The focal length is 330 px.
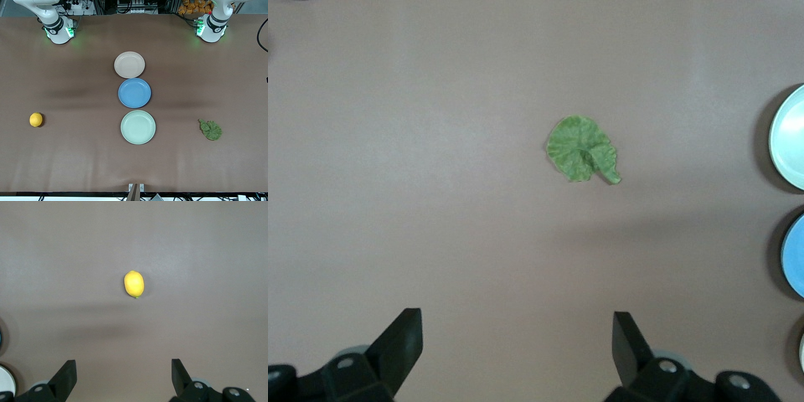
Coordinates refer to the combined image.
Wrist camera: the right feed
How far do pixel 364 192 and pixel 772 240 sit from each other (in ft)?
2.522

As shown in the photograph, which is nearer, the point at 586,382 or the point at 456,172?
the point at 456,172

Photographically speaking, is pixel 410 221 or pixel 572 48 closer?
pixel 572 48

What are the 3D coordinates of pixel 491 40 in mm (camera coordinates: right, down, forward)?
(-82, -288, 567)

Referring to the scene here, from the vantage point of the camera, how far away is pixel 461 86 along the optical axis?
0.577 m

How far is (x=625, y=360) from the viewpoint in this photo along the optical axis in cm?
12.7

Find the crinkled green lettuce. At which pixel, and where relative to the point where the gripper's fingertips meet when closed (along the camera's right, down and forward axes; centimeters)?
(582, 151), offset (8.9, -15.8, 41.9)

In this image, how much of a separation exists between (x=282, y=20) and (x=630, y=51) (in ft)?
2.011

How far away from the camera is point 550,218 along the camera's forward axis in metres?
0.604

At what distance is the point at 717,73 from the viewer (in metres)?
0.569

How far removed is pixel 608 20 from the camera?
1.840ft

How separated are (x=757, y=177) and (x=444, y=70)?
1.969 ft

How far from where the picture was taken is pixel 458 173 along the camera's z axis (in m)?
0.596

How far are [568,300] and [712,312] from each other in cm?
28.1

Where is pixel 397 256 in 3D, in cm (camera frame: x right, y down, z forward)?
(-26.9, 9.9, 61.6)

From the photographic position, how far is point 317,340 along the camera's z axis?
0.639m

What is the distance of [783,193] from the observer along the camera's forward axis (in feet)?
1.946
